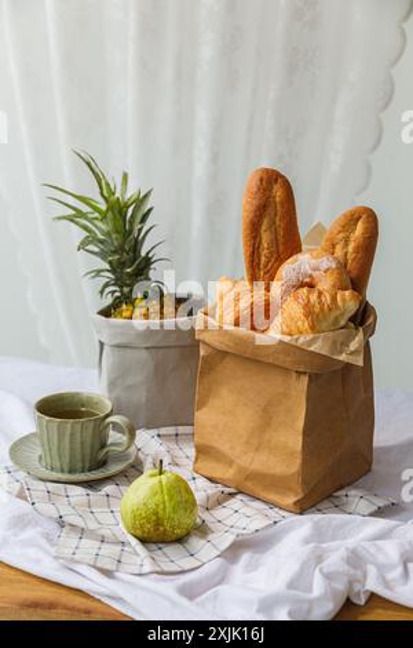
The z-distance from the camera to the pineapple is 1.63 metres.
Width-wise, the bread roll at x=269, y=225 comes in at 0.06 metres.
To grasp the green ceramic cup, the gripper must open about 0.09 metres.
